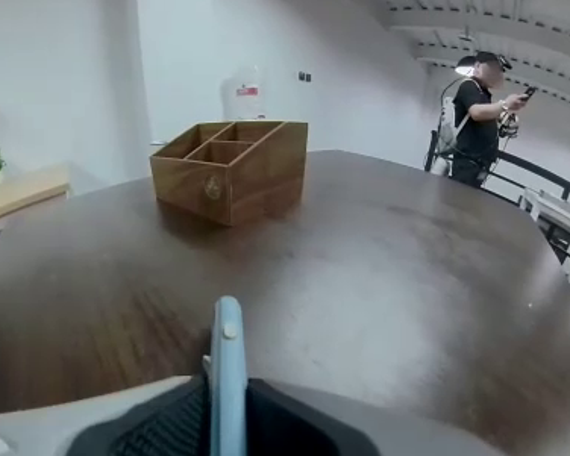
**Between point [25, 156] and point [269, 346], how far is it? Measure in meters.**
1.794

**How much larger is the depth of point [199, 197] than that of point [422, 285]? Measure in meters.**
0.071

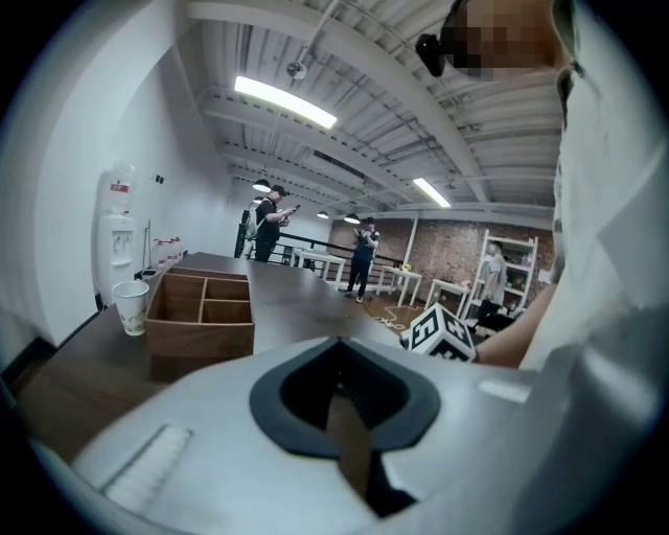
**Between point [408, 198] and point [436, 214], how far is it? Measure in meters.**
0.977

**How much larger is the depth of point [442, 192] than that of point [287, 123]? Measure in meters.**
1.306

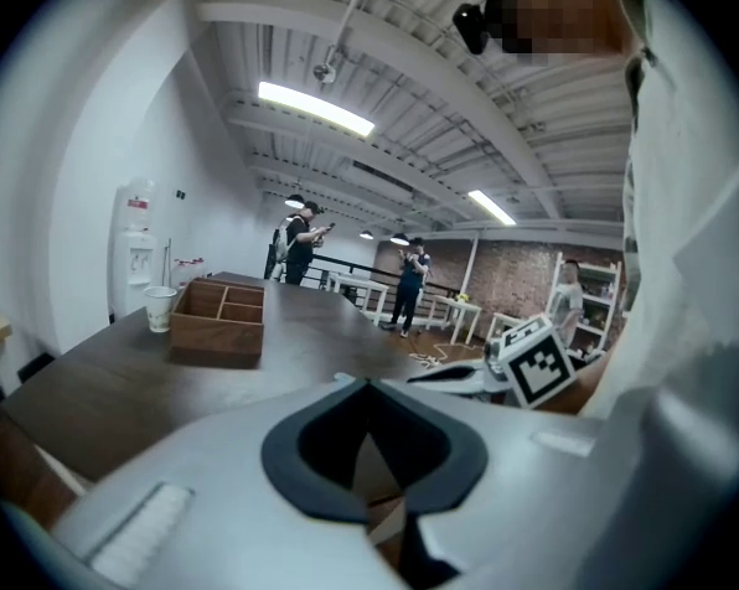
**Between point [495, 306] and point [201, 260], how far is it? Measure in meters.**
5.796

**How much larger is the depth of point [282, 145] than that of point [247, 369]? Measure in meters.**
2.584

